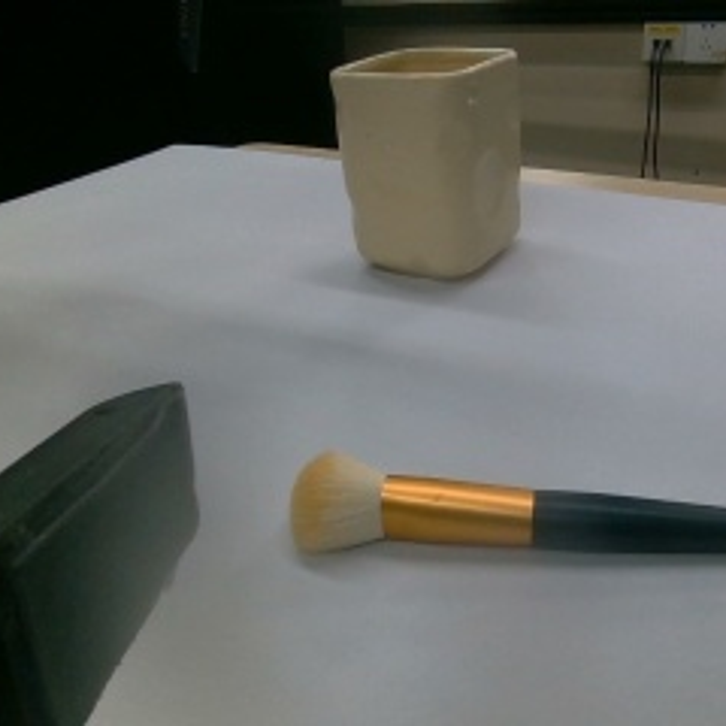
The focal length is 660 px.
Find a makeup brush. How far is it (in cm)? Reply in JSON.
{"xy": [355, 506], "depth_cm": 19.9}
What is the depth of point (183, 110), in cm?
108.5
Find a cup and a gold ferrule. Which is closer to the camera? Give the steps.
Cup: at (425, 98), depth ≈ 30.9 cm
Gold ferrule: at (434, 509), depth ≈ 19.9 cm
Depths: 19.9 < 30.9
Closer: gold ferrule
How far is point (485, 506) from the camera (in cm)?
19.8
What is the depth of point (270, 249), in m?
0.424
